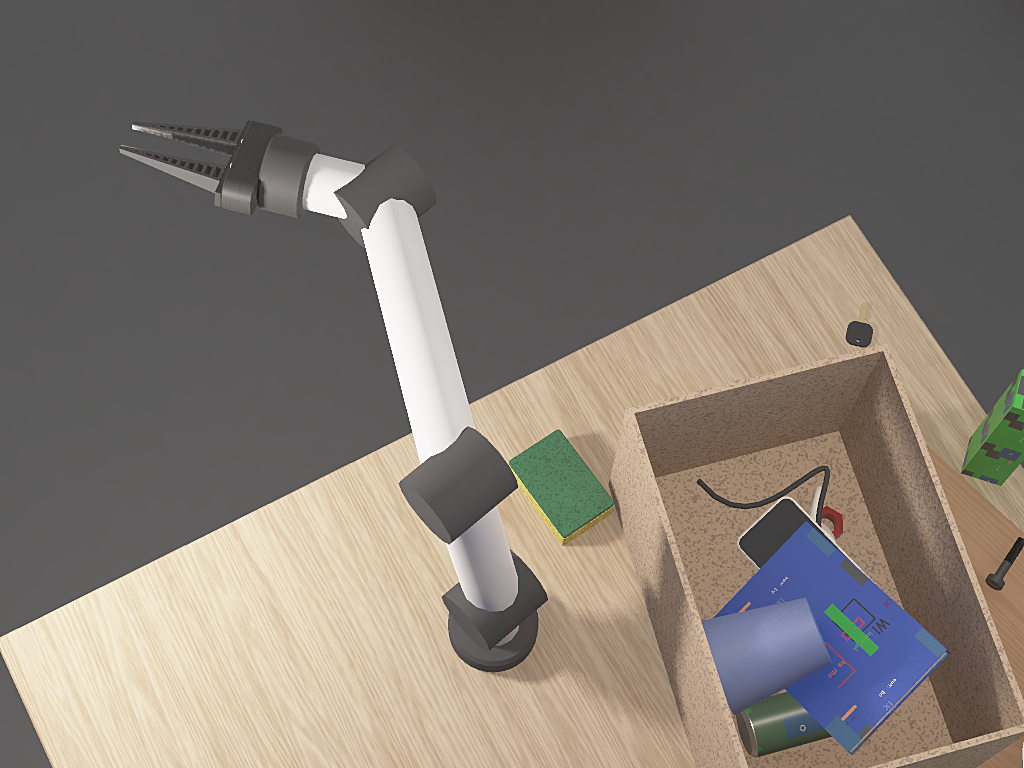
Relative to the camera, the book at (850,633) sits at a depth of 1.66 metres.
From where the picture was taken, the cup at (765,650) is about 1.61 metres away.
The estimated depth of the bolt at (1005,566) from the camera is 1.85 metres.
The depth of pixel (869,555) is 1.86 metres.
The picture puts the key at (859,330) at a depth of 1.95 metres.
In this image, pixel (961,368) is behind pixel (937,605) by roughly 1.15 metres.
